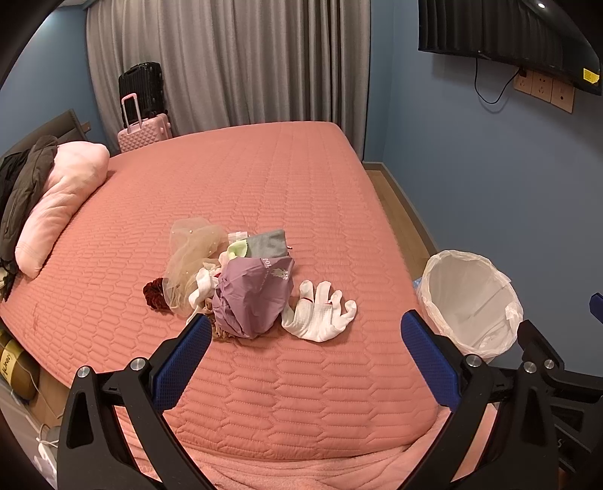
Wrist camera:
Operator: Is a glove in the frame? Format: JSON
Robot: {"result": true}
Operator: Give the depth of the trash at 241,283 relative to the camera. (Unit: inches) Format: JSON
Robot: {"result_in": 11.5}
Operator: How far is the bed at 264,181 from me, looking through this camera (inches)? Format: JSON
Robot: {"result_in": 27.8}
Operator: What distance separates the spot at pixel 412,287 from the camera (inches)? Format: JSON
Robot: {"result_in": 16.0}
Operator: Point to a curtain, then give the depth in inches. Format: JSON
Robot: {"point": [226, 64], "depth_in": 51.9}
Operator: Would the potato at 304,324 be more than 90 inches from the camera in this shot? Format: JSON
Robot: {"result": null}
